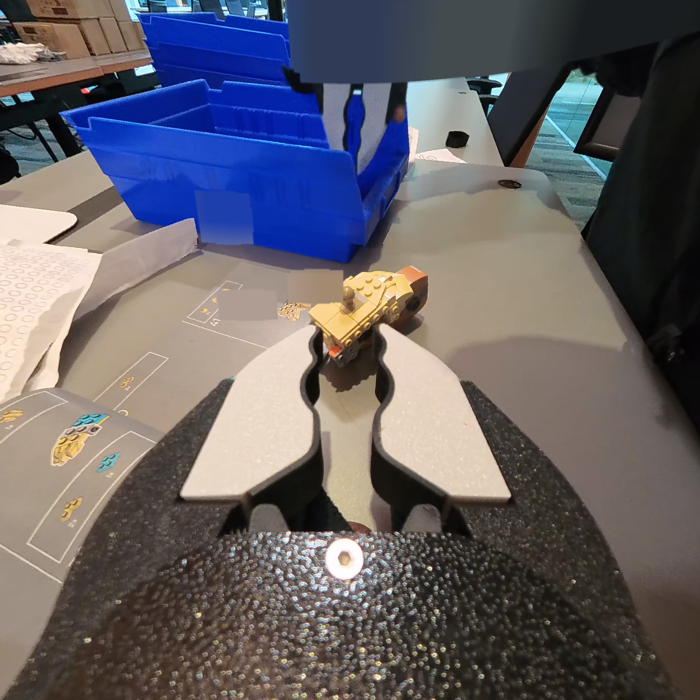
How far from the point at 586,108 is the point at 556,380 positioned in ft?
16.933

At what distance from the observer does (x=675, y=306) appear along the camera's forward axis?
0.720 ft

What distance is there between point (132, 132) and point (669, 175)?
442mm

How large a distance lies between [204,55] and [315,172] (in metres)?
0.504

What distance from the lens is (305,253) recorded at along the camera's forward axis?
319 millimetres

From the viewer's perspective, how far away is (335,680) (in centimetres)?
3.7

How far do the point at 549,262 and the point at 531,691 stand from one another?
37.1 centimetres

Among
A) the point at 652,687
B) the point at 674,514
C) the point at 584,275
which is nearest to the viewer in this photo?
the point at 652,687

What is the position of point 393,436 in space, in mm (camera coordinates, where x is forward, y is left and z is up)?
(75, -11, -22)

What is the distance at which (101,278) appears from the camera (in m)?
0.251

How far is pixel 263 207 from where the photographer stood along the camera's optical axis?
288 mm

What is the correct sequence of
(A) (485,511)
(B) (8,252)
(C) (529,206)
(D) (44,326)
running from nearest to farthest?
(A) (485,511) → (D) (44,326) → (B) (8,252) → (C) (529,206)

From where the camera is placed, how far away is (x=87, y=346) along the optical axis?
229 mm

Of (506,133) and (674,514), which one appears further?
(506,133)

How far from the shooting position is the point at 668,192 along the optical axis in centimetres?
23.5

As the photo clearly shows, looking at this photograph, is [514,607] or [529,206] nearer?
[514,607]

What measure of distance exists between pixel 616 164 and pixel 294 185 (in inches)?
12.48

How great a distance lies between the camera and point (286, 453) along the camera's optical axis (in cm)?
7.0

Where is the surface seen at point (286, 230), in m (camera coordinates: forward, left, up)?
(0.302, 0.063, 0.118)

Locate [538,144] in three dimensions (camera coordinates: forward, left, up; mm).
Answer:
(3264, -2013, 2200)

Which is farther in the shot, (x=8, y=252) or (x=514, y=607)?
(x=8, y=252)

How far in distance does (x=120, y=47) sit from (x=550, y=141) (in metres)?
3.992

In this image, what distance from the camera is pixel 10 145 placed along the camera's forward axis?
2662 mm
